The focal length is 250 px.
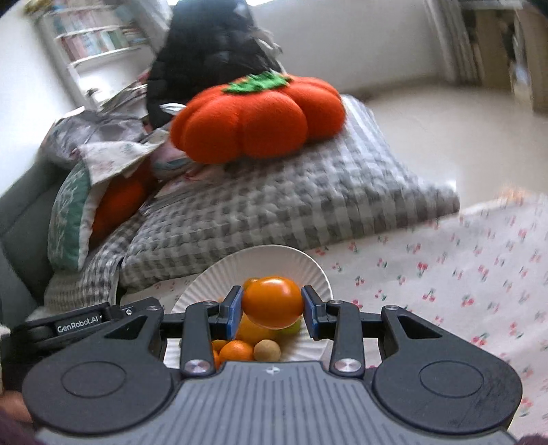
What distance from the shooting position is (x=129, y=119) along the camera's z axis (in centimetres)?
88.5

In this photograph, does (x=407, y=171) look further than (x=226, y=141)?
No

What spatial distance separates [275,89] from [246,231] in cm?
27.4

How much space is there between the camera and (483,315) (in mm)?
175

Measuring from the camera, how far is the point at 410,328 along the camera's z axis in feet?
0.250

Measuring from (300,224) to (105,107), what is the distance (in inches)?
56.74

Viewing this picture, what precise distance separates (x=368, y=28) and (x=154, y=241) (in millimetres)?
2181

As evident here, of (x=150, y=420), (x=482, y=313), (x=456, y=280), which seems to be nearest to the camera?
(x=150, y=420)

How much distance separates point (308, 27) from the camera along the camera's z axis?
1.559 m

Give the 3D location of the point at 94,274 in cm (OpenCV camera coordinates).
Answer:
(-38.8, 9.0, 45.5)

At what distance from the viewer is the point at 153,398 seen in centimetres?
4.2

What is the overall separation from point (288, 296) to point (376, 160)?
11.56 inches

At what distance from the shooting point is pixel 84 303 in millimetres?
459

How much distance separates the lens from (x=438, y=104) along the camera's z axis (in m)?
1.293

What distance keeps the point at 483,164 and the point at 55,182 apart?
1.824 meters

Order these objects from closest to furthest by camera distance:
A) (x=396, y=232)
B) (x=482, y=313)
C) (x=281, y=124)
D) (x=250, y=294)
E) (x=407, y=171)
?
1. (x=250, y=294)
2. (x=482, y=313)
3. (x=396, y=232)
4. (x=407, y=171)
5. (x=281, y=124)

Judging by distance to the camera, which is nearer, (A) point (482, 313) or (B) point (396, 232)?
(A) point (482, 313)

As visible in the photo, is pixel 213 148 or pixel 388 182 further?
pixel 213 148

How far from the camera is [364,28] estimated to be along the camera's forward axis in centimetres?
145.3

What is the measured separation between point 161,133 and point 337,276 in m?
0.724

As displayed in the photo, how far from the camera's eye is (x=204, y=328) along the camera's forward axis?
0.077m

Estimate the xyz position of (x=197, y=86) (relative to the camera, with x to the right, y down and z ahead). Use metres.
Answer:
(-0.332, -0.655, 0.972)

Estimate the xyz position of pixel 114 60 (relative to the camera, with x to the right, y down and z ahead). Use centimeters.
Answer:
(-125.4, -137.2, 138.6)
